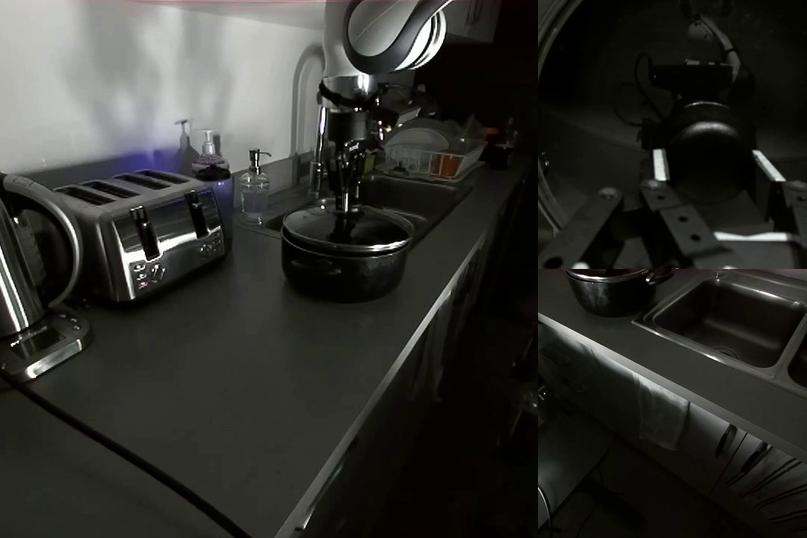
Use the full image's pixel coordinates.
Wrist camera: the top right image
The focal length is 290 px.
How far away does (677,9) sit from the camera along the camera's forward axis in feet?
0.682

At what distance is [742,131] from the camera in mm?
162

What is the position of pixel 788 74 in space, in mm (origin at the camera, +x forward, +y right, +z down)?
(226, 86, -45)

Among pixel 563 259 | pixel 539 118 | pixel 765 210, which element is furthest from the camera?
pixel 539 118

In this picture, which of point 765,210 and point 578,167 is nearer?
point 765,210

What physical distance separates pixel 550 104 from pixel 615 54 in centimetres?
6.2

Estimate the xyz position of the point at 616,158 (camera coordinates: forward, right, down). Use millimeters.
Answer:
(235, -45, 19)

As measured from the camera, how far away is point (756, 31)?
216 millimetres

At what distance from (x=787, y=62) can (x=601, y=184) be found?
0.170 meters

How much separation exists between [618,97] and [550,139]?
2.46 inches

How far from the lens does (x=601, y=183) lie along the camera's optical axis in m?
0.234

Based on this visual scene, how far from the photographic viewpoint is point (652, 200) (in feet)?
0.375

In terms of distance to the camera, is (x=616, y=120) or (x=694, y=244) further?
(x=616, y=120)

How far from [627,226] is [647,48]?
0.144 metres

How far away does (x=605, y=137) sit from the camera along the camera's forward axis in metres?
0.235

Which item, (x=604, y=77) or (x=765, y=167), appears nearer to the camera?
(x=765, y=167)

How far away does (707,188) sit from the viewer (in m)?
0.161

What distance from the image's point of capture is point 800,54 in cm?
22.0

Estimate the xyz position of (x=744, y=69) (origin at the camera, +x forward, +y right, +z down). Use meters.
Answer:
(0.224, 0.053, -0.048)

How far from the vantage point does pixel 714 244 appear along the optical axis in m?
0.085

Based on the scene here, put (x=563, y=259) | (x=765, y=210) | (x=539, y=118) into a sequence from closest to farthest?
(x=563, y=259), (x=765, y=210), (x=539, y=118)

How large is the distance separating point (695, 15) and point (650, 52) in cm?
4.1

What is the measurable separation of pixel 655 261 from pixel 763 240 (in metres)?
0.041
